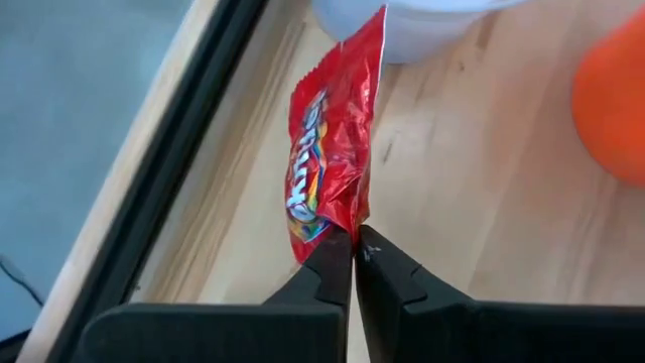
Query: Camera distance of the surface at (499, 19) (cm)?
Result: 21 centimeters
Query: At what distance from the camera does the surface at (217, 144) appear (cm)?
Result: 20 centimeters
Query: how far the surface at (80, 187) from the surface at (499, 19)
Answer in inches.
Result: 50 inches
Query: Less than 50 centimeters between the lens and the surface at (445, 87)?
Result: yes
